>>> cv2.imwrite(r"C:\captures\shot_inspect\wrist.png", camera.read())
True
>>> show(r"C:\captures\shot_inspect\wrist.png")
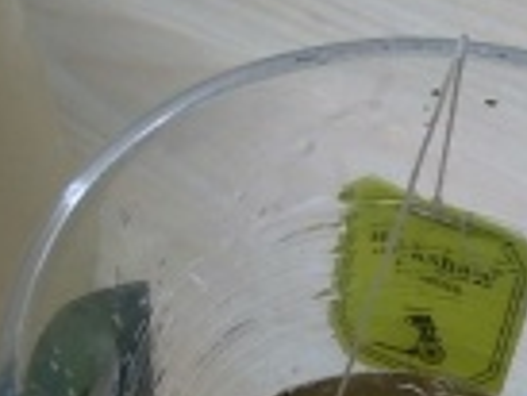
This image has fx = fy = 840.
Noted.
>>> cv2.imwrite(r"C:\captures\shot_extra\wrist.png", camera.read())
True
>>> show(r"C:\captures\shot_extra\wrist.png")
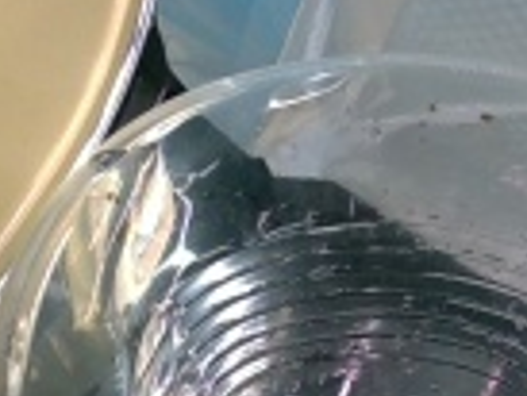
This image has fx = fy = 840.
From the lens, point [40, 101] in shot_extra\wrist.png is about 133 mm away.
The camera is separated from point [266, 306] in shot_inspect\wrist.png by 131 mm.
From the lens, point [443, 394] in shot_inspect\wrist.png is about 141 mm away.
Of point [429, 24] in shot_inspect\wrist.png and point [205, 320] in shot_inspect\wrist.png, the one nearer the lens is point [205, 320] in shot_inspect\wrist.png.
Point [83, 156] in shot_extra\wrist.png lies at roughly 137 mm from the camera.
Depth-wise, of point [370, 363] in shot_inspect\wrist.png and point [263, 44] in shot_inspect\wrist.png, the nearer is point [370, 363] in shot_inspect\wrist.png.
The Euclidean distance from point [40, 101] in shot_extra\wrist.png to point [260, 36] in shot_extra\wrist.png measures 56 mm.
